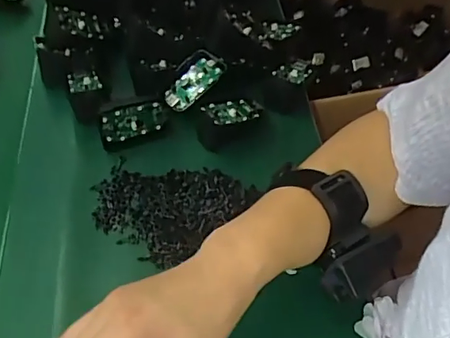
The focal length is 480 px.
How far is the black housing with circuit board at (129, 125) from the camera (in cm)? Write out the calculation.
Edge pixels: (99, 133), (168, 112)
Real size ≈ 7.0 cm
Size in pixels = √((168 − 99)² + (133 − 112)²) = 72 px
Distance = focal length × real size ÷ size in pixels = 480 × 7.0 ÷ 72 = 46.7 cm
